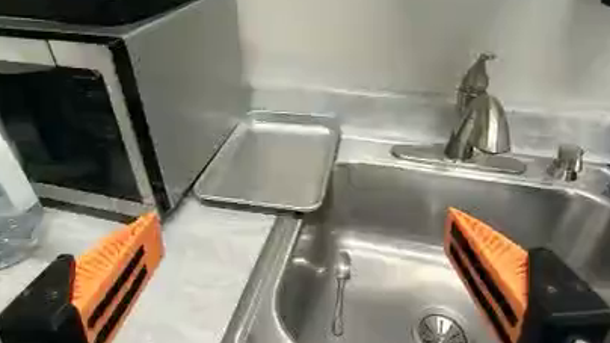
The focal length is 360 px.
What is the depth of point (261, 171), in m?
0.664
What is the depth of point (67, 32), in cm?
42.7
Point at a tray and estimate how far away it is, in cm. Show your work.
Position in the image: (275, 163)
Endpoints: (218, 155), (332, 166)
Apparent span = sqrt((332 - 218)^2 + (166 - 155)^2) = 115 px
True span ≈ 21.9 cm
Depth = focal length * true span / apparent span = 360 * 21.9 / 115 = 68.6 cm
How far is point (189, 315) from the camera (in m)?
0.456
